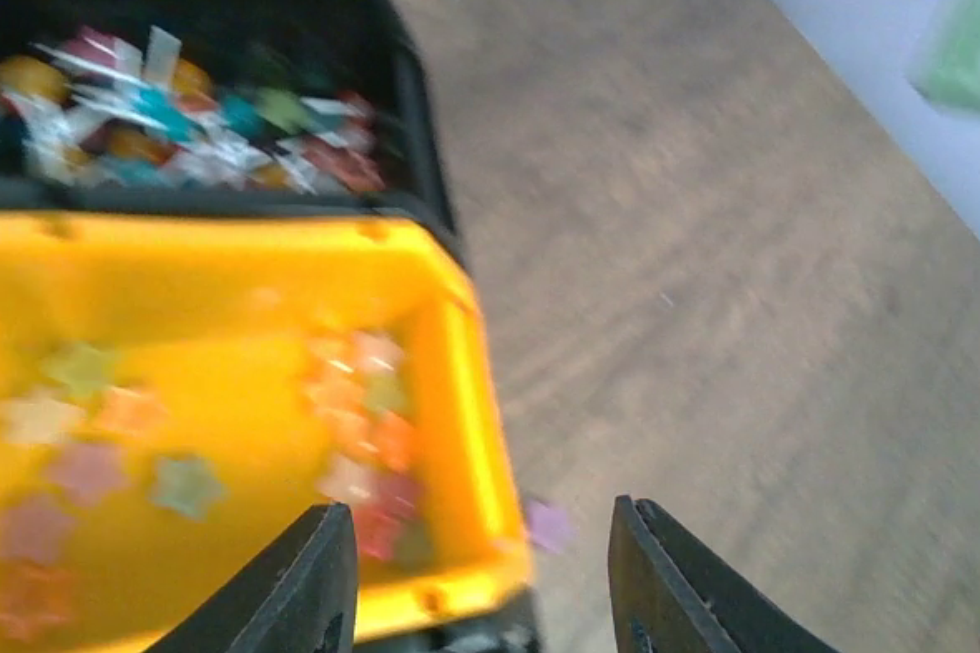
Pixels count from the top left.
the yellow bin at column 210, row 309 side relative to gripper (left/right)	left
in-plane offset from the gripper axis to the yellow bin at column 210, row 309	9.6 centimeters to the left, then 2.6 centimeters down
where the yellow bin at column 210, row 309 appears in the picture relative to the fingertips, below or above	above
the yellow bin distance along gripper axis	13.4 centimeters
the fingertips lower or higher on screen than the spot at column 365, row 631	higher
